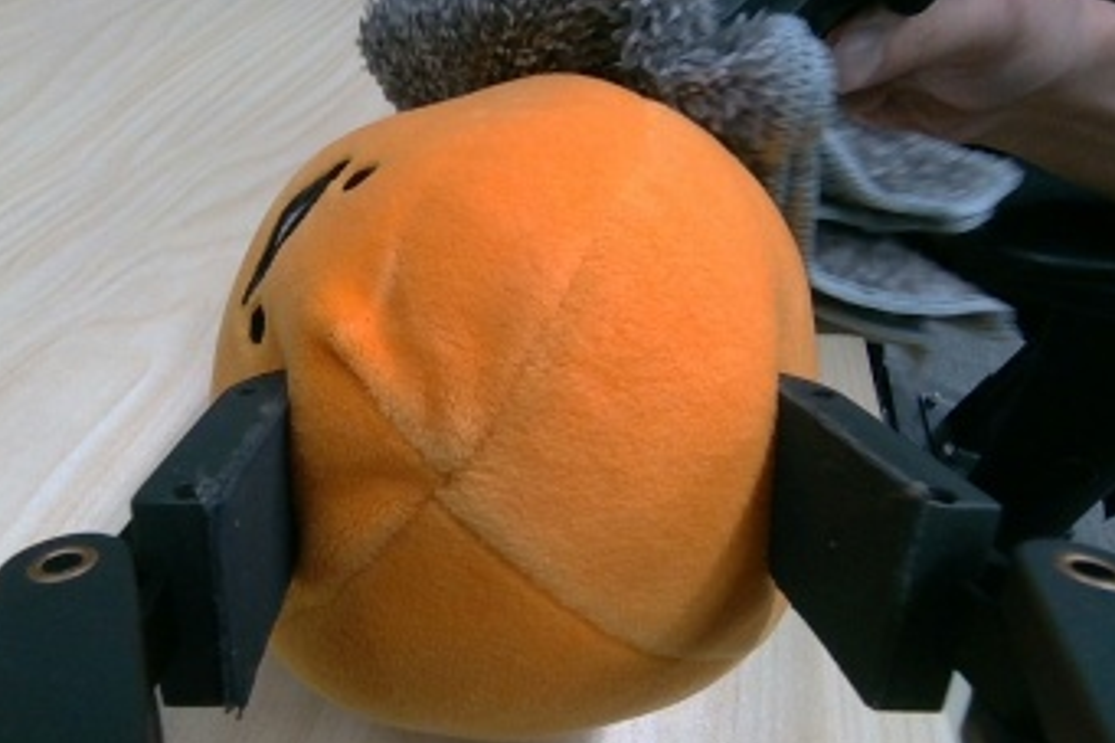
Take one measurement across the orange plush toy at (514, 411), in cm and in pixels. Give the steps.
Real span: about 7.2 cm
Edges: (294, 461), (811, 346)
Span in the image = sqrt((811 - 294)^2 + (461 - 346)^2) = 530 px
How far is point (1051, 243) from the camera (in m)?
0.282
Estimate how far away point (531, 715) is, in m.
0.084
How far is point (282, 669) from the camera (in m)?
0.153
